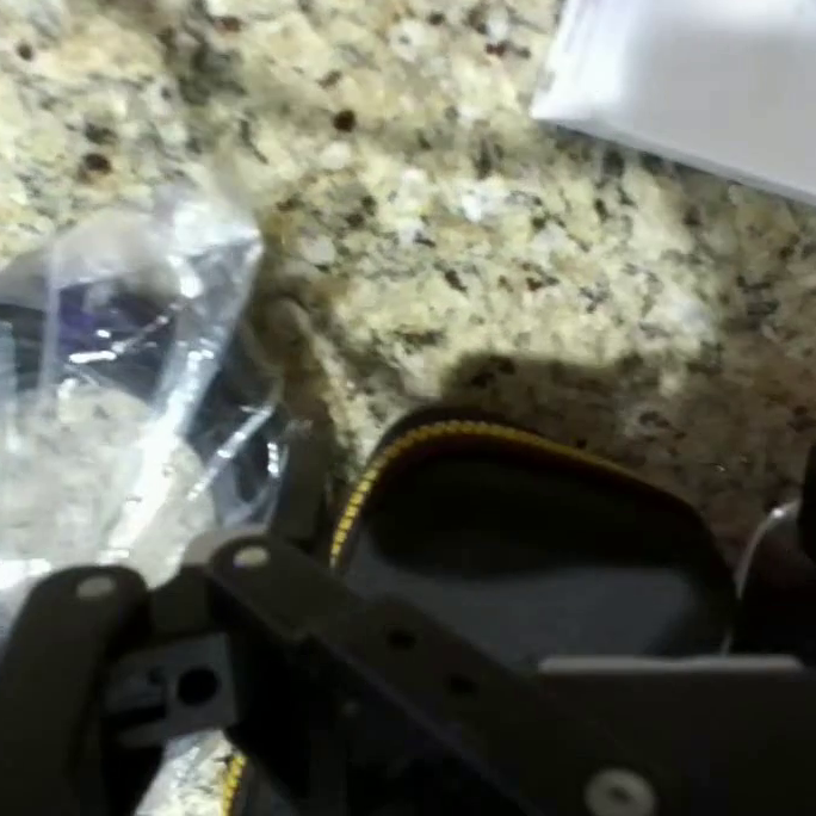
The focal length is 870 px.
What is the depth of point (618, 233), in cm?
23.3
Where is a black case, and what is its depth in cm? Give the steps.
Location: (536, 555)
Opposite edges: (366, 468), (720, 645)
Apparent size = sqrt((720 - 366)**2 + (645 - 468)**2) = 396 px
Physical size ~ 9.4 cm
Distance = focal length * physical size / apparent size = 870 * 9.4 / 396 = 20.7 cm
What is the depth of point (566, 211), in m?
0.229
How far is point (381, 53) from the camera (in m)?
0.210
